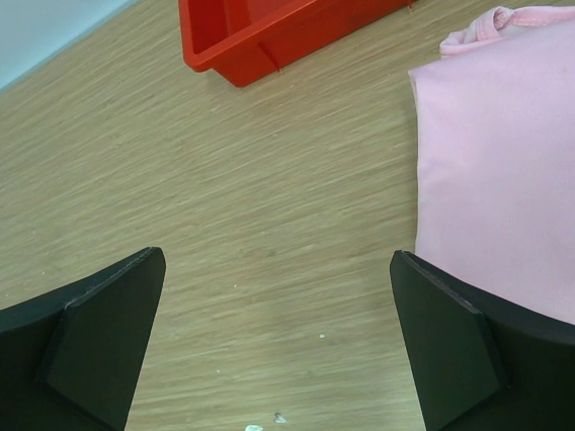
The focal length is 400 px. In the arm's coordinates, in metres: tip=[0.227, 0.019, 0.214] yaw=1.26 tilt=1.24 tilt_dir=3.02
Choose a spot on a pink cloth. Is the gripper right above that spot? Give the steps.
Pink cloth: at (510, 108)
Going straight down, the gripper lands at: (397, 304)
Offset right in the image ≈ 0.097 m
Offset up in the image ≈ 0.109 m
Image right, in the arm's axes = (cos(yaw), sin(yaw)) = (cos(1.26), sin(1.26)) = (0.306, 0.952)
Image up, in the arm's axes = (-sin(yaw), cos(yaw)) = (-0.952, 0.306)
Move = offset right × image right + offset up × image up = 0.097 × (0.306, 0.952) + 0.109 × (-0.952, 0.306) = (-0.074, 0.126) m
Target = tip + move = (0.227, 0.019) + (-0.074, 0.126) = (0.153, 0.145) m
Length of the move = √((-0.074)² + 0.126²) = 0.146 m
Lined up (within 0.02 m)? 0.146 ≥ 0.02, so no
